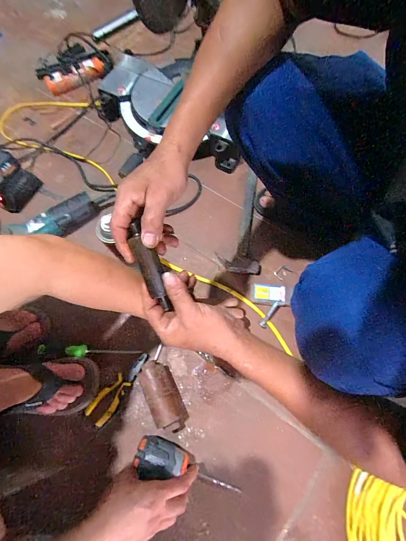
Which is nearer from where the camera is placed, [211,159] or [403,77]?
[403,77]

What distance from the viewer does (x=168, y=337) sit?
34.6 centimetres

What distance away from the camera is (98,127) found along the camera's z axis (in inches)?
33.14

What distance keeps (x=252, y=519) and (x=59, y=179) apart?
92.8 centimetres

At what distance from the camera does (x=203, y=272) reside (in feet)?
2.203

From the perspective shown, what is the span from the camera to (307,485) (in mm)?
511

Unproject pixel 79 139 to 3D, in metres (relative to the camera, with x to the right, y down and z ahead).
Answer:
(-0.379, -0.403, 0.838)

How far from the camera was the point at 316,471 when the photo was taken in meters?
0.514

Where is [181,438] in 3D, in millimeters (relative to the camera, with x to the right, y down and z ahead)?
(-44, 340, 553)

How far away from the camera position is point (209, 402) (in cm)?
57.4

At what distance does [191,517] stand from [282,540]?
0.547ft

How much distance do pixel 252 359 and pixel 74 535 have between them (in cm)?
34.8

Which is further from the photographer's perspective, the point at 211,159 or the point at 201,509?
the point at 211,159

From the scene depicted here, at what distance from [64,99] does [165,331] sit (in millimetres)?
998

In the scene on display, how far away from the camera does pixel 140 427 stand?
1.846ft

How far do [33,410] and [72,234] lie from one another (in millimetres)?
417

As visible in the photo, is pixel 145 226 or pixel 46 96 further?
pixel 46 96

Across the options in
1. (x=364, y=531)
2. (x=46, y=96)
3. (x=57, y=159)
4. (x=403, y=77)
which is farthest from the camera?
(x=46, y=96)

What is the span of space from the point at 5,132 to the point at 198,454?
3.530 ft

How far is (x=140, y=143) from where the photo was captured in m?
0.745

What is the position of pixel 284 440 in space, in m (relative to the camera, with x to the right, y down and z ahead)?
(0.159, 0.333, 0.535)

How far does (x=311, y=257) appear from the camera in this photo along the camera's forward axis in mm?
655

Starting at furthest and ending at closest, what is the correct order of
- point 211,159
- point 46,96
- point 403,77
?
point 46,96 → point 211,159 → point 403,77
